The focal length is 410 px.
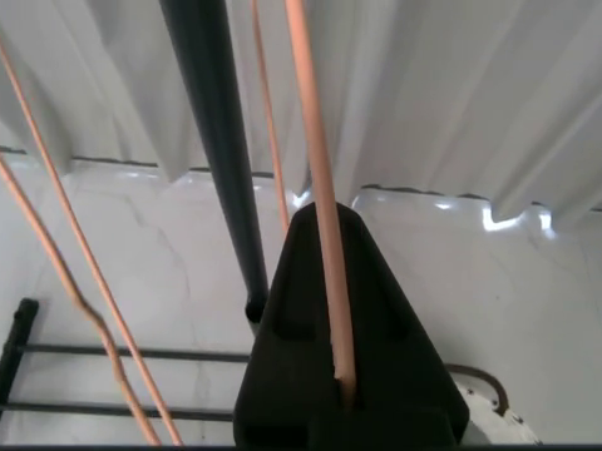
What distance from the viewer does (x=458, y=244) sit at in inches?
49.40

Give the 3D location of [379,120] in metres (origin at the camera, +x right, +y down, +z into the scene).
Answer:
(0.188, -0.253, 0.988)

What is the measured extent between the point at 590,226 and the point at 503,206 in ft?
1.052

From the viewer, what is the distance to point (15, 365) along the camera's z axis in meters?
1.043

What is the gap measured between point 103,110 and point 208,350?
0.737m

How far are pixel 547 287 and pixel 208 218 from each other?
1.036m

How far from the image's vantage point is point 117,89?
105.1cm

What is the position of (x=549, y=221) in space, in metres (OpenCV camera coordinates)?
(0.783, -0.014, 1.293)

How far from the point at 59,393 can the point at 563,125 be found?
139.4cm

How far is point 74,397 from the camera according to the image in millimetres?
1020

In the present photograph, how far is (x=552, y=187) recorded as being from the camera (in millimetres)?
1163

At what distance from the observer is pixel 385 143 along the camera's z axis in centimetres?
111.0

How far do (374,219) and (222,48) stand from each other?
1.167 metres

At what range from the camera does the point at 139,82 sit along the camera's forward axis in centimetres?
100.6

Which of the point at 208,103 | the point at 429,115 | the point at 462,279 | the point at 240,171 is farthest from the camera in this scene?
the point at 462,279

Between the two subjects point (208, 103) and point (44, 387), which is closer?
point (208, 103)

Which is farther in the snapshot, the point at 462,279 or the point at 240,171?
the point at 462,279

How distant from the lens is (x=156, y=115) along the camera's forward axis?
109.9 centimetres

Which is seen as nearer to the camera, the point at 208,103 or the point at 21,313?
the point at 208,103

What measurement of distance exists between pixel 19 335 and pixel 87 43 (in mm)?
777

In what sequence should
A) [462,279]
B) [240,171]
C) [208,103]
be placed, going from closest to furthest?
[208,103] < [240,171] < [462,279]

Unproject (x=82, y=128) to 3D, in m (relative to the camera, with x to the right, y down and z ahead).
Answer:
(-0.667, -0.296, 1.212)

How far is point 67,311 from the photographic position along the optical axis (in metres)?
1.119
